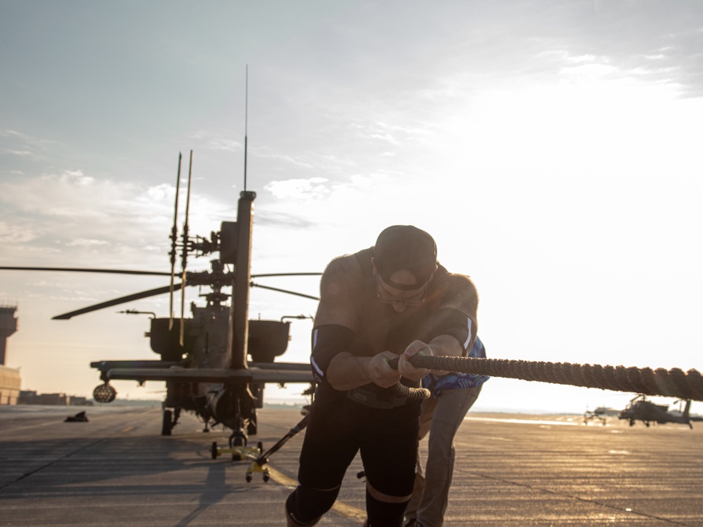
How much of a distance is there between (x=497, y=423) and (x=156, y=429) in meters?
23.3

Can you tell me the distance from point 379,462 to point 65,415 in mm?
43807

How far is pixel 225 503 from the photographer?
767cm

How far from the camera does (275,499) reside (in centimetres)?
802

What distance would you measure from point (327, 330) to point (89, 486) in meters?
6.59

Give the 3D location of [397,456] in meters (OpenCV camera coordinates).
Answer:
(0.29, 1.23, 4.32)

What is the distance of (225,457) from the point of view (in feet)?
45.0

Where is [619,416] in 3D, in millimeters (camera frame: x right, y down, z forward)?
(23686, 13565, 59709)

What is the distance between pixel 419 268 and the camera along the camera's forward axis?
3855 mm

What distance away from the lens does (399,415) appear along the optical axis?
172 inches

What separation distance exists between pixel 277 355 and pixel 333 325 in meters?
17.8

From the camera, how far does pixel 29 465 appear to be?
11527 millimetres

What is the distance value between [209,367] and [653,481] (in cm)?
1215

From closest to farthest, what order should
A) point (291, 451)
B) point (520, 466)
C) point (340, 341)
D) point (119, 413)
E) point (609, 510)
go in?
1. point (340, 341)
2. point (609, 510)
3. point (520, 466)
4. point (291, 451)
5. point (119, 413)

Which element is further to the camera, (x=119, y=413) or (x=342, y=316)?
(x=119, y=413)

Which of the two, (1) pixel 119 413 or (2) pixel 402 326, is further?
(1) pixel 119 413

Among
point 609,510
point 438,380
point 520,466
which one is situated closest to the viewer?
point 438,380

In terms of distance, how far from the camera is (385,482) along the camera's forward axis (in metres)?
4.30

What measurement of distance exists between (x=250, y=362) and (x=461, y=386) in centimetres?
1376

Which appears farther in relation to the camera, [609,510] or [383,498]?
[609,510]

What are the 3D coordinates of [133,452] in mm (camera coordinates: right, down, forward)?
(-4706, 4080, 14780)

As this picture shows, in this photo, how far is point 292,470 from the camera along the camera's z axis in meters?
11.0

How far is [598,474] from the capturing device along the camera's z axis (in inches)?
448
